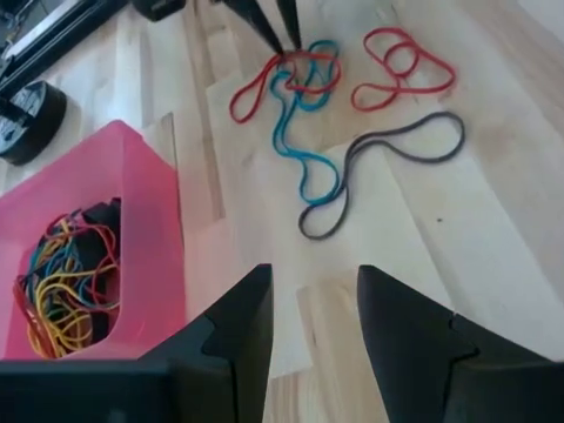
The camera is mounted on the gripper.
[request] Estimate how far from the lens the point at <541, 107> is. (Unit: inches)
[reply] Approx. 8.6 in.
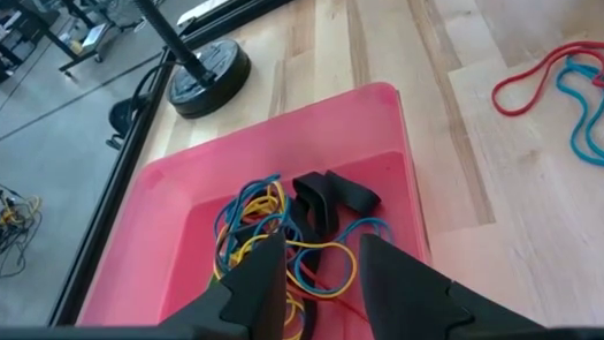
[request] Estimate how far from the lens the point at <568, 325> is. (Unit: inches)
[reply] Approx. 7.9 in.
